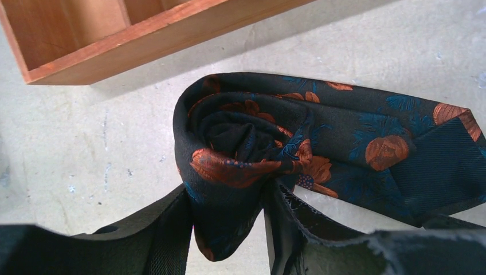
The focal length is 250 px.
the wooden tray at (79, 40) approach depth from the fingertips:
10.9cm.
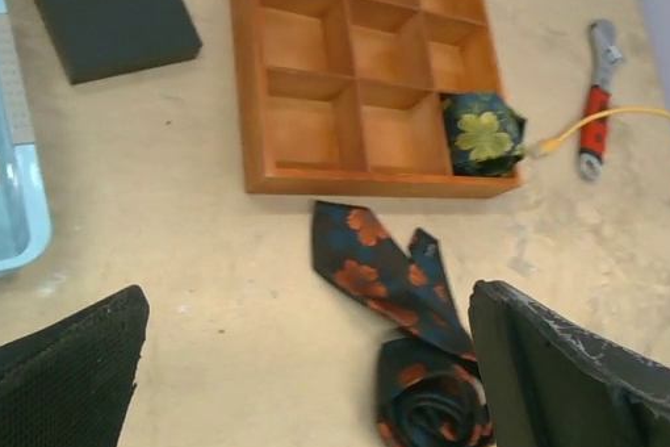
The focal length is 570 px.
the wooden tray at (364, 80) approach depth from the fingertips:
31.8cm.
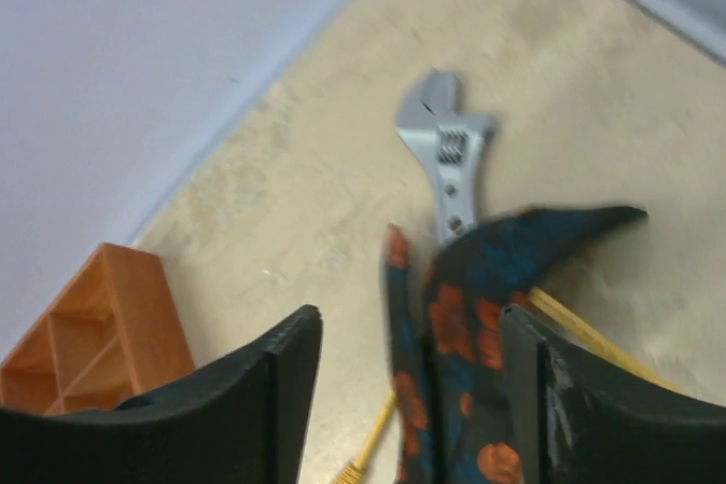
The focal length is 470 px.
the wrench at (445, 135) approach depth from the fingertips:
15.3cm.
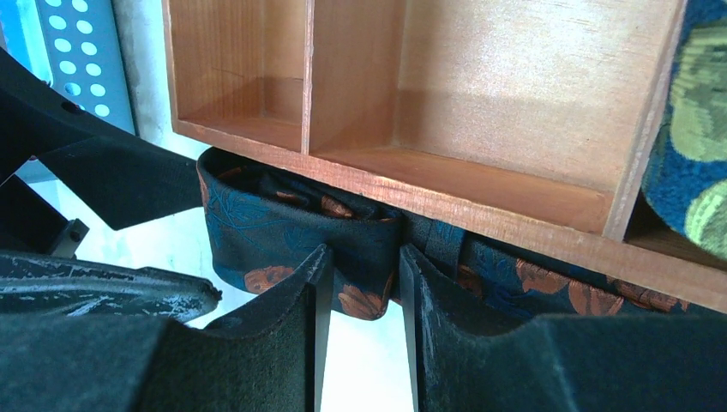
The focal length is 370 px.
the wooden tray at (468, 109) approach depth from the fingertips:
2.4cm.
